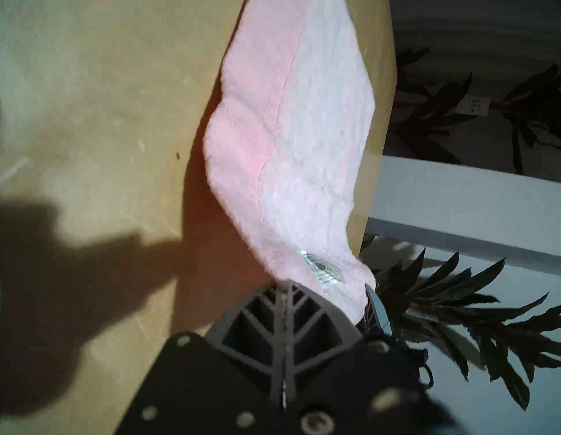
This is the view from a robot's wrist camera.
How far back is the point at (399, 89) relative to the point at (384, 385), as seen by the camera? Use inches. Answer: roughly 42.9 inches
Looking at this photo, is the point at (295, 419) farther from the camera than the point at (392, 136)? (Y/N) Answer: N
what depth is the point at (93, 207) at
Use inches. Answer: roughly 3.9 inches
Which is farther away in this picture, the point at (282, 155) or the point at (454, 304)? Answer: the point at (454, 304)
Distance, the point at (392, 136) to the point at (282, 155)? Use inches. Answer: roughly 47.2 inches
